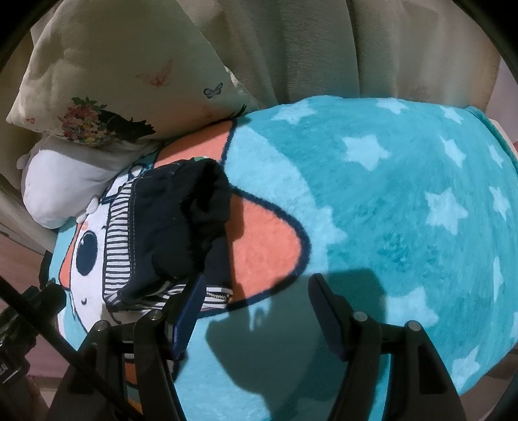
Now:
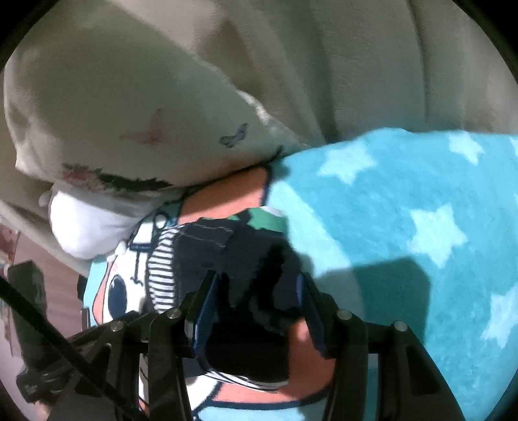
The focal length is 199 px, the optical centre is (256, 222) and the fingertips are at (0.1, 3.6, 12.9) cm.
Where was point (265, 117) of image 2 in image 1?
[236, 81]
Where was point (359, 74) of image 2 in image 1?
[308, 57]
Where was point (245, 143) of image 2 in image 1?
[220, 97]
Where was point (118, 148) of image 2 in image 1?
[129, 86]
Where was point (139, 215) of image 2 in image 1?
[115, 168]
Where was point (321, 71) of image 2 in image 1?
[281, 54]
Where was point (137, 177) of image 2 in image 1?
[131, 118]
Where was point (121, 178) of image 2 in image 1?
[119, 116]
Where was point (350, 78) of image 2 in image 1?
[301, 59]
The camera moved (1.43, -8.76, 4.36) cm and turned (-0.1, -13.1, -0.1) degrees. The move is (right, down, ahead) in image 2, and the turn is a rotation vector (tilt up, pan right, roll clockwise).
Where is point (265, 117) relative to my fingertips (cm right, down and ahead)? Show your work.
Same point in image 1: (236, 81)
Lens distortion: too large to triangulate
Depth by eye ≈ 17.6 cm
Right of the camera ≈ 0.9 cm
Down from the camera ≈ -10.4 cm
From the fingertips = (right, down, depth) - fingertips = (0.9, -10.4, 17.6) - (0.1, 3.6, 12.9) = (0.8, -14.0, 4.7) cm
Between the fingers? no
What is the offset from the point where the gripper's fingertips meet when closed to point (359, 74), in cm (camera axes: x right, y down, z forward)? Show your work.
Same point in image 1: (308, 57)
Lens distortion: too large to triangulate
Depth by eye ≈ 12.3 cm
Right of the camera ≈ 9.3 cm
Down from the camera ≈ -13.3 cm
From the fingertips = (right, down, depth) - fingertips = (9.3, -13.3, 12.3) - (0.1, 3.6, 12.9) = (9.2, -16.9, -0.6) cm
Between the fingers? no
